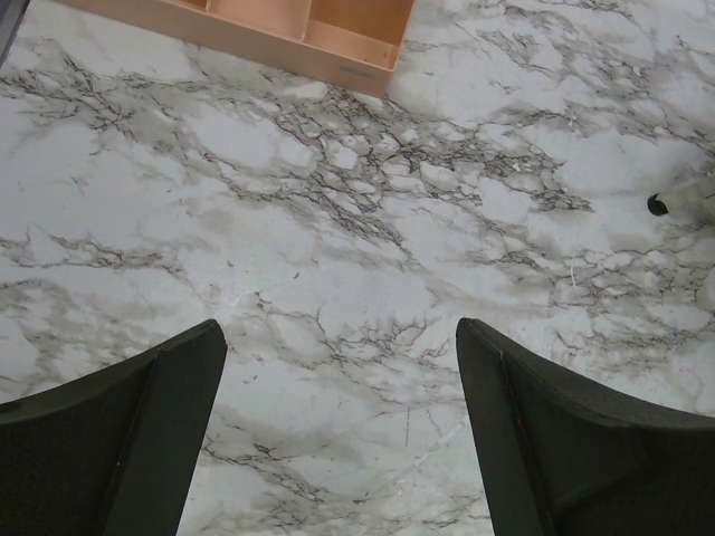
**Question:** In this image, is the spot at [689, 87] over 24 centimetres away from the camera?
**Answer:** yes

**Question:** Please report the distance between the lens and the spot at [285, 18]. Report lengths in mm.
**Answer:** 386 millimetres

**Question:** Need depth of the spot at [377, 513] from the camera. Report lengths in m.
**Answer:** 0.348 metres

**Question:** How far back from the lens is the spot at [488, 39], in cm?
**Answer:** 45.5 centimetres

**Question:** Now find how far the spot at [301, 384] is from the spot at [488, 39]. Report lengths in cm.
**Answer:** 39.5 centimetres

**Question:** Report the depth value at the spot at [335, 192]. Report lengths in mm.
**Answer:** 392 millimetres

